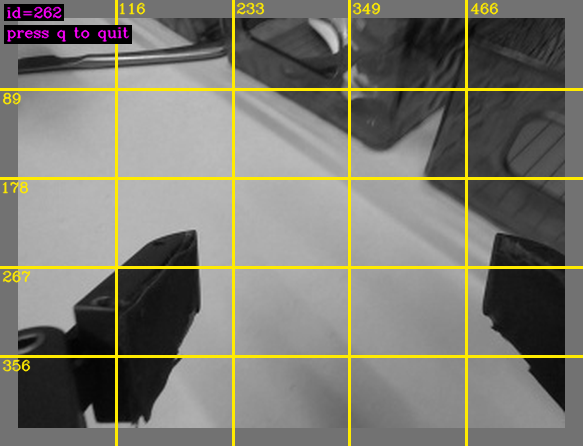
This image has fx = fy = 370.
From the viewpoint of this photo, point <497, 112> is 14.1 centimetres away.
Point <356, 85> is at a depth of 19.1 centimetres.
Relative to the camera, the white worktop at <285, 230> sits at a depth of 18.3 centimetres.
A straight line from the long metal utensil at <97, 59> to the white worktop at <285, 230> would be 21.8 centimetres long.
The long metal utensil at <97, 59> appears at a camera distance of 28.5 centimetres.
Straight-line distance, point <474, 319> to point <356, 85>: 12.6 centimetres.
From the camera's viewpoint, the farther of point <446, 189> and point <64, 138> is point <64, 138>.
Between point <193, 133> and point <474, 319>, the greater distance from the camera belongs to point <193, 133>.
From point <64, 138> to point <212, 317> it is 16.3 centimetres.
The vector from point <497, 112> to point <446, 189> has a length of 5.2 centimetres.
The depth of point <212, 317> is 15.8 centimetres.
